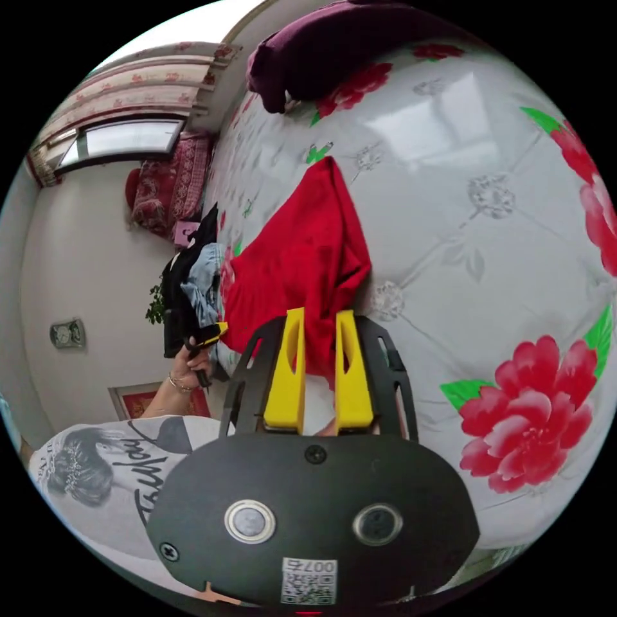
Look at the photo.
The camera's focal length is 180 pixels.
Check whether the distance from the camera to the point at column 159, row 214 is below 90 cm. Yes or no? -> No.
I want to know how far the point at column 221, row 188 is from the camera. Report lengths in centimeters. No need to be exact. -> Around 78 cm.
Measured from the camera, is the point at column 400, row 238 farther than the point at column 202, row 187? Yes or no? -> No.
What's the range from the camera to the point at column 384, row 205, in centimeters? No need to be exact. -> Around 15 cm.
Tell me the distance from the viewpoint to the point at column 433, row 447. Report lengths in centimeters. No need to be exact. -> Around 12 cm.
